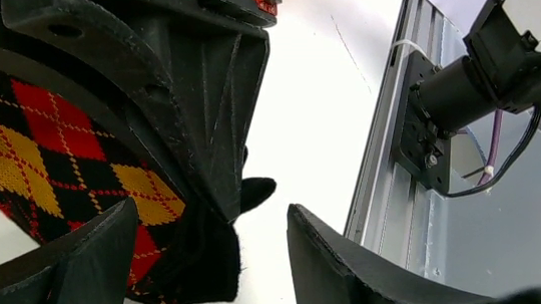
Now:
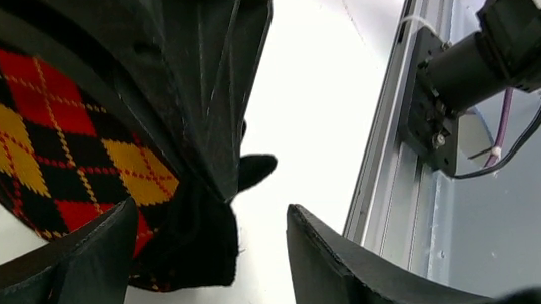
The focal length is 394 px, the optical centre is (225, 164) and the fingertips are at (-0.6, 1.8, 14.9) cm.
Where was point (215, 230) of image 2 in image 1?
[219, 249]
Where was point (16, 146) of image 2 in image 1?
[32, 172]
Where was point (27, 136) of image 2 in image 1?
[42, 162]
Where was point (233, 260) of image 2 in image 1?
[236, 277]
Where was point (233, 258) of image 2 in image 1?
[236, 275]
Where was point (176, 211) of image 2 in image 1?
[183, 232]
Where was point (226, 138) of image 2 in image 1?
[229, 164]
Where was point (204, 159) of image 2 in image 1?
[208, 183]
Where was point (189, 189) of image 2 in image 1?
[194, 212]
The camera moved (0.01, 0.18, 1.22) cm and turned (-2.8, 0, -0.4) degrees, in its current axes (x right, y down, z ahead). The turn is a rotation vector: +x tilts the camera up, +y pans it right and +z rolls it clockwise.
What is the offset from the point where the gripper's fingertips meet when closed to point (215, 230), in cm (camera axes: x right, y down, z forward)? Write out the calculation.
Match in image 1: (219, 249)
Lens distortion: small
Corrected for the turn = (219, 249) rotated by (2.8, 0, 0.4) degrees = (219, 229)
Parallax in x = 219 - 215 = 4 px, too small to triangulate
Depth by eye ≈ 14.7 cm
Right of the camera = (x - centre x) · depth / focal length = (215 - 225) · 14.7 / 394 = -0.4 cm
Down from the camera = (y - centre y) · depth / focal length = (230 - 164) · 14.7 / 394 = 2.5 cm
Offset = (right, down, depth) - fingertips = (-0.4, 2.5, 14.7) - (-0.6, 1.8, 14.9) = (0.2, 0.7, -0.2) cm
Between the fingers? yes
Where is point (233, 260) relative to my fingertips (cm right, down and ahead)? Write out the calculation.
Match in image 1: (236, 277)
Lens distortion: small
Corrected for the turn = (236, 277) rotated by (2.8, 0, 0.4) degrees = (235, 257)
Parallax in y = 257 - 260 = -3 px, too small to triangulate
Depth by eye ≈ 14.2 cm
Right of the camera = (x - centre x) · depth / focal length = (233 - 225) · 14.2 / 394 = 0.3 cm
Down from the camera = (y - centre y) · depth / focal length = (260 - 164) · 14.2 / 394 = 3.5 cm
Offset = (right, down, depth) - fingertips = (0.3, 3.5, 14.2) - (-0.6, 1.8, 14.9) = (0.9, 1.7, -0.7) cm
Between the fingers? yes
